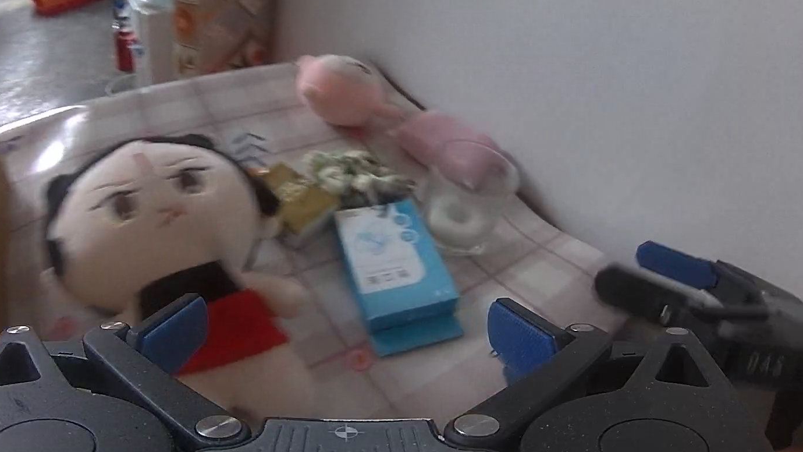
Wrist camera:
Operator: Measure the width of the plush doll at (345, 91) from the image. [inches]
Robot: About 3.7 inches.
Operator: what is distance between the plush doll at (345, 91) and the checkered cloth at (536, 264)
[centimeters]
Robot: It comes to 24.9 centimeters.
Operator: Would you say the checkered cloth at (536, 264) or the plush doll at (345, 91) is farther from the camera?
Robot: The more distant is the plush doll.
